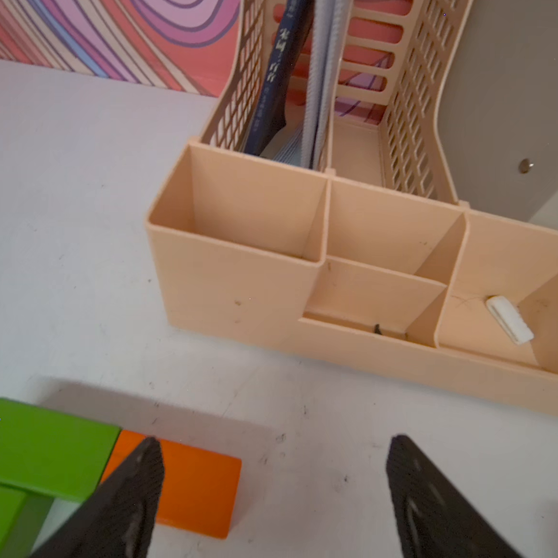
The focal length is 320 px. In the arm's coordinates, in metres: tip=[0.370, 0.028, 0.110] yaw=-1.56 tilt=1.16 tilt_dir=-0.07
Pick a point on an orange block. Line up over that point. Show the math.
Orange block: at (200, 472)
Spot straight below the gripper: (248, 498)
Error right in the picture ≈ -0.026 m
Error up in the picture ≈ 0.006 m
Picture right, in the arm's axes = (cos(yaw), sin(yaw)) = (cos(-1.56), sin(-1.56)) = (0.011, -1.000)
Picture up, in the arm's axes = (-sin(yaw), cos(yaw)) = (1.000, 0.011)
Move = error right × picture right + error up × picture up = -0.026 × (0.011, -1.000) + 0.006 × (1.000, 0.011) = (0.006, 0.026) m
Goal = tip + move = (0.370, 0.028) + (0.006, 0.026) = (0.376, 0.054) m
Distance to move = √(0.006² + 0.026²) = 0.027 m
Lined up already (within 0.02 m)? 0.027 ≥ 0.02, so no
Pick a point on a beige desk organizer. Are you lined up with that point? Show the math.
Beige desk organizer: at (293, 280)
Spot straight below the gripper: (248, 498)
Error right in the picture ≈ 0.008 m
Error up in the picture ≈ 0.074 m
Picture right, in the arm's axes = (cos(yaw), sin(yaw)) = (cos(-1.56), sin(-1.56)) = (0.011, -1.000)
Picture up, in the arm's axes = (-sin(yaw), cos(yaw)) = (1.000, 0.011)
Move = error right × picture right + error up × picture up = 0.008 × (0.011, -1.000) + 0.074 × (1.000, 0.011) = (0.074, -0.007) m
Goal = tip + move = (0.370, 0.028) + (0.074, -0.007) = (0.444, 0.021) m
Distance to move = √(0.074² + (-0.007)²) = 0.074 m
Lined up (within 0.02 m)? 0.074 ≥ 0.02, so no
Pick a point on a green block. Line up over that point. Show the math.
Green block: at (33, 448)
Spot straight below the gripper: (248, 498)
Error right in the picture ≈ -0.099 m
Error up in the picture ≈ 0.012 m
Picture right, in the arm's axes = (cos(yaw), sin(yaw)) = (cos(-1.56), sin(-1.56)) = (0.011, -1.000)
Picture up, in the arm's axes = (-sin(yaw), cos(yaw)) = (1.000, 0.011)
Move = error right × picture right + error up × picture up = -0.099 × (0.011, -1.000) + 0.012 × (1.000, 0.011) = (0.011, 0.099) m
Goal = tip + move = (0.370, 0.028) + (0.011, 0.099) = (0.381, 0.127) m
Distance to move = √(0.011² + 0.099²) = 0.100 m
Lined up already (within 0.02 m)? 0.100 ≥ 0.02, so no
